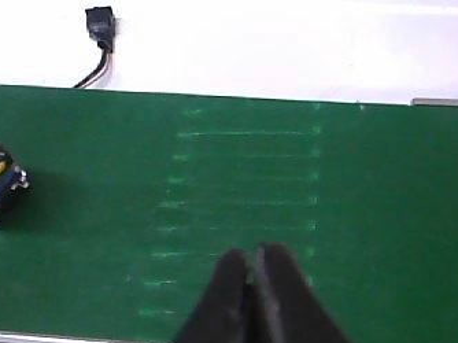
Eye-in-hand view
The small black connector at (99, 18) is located 432 millimeters from the end effector's fingertips.
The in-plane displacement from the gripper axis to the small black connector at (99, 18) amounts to 121 millimeters left and 41 millimeters down.
